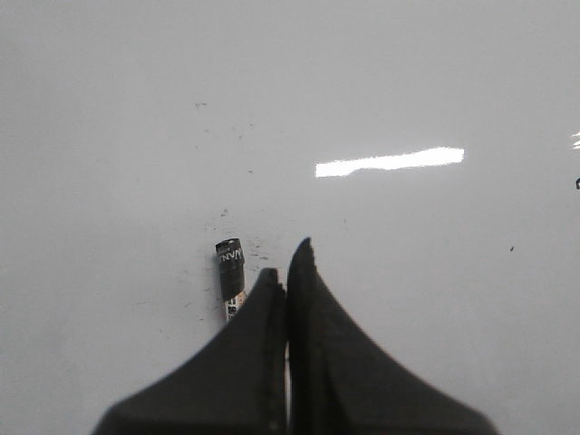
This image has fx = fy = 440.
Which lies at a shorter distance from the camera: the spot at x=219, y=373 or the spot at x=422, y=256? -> The closer one is the spot at x=219, y=373.
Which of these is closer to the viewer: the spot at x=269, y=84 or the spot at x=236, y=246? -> The spot at x=236, y=246.
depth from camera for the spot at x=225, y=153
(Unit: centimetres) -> 39.0 centimeters.
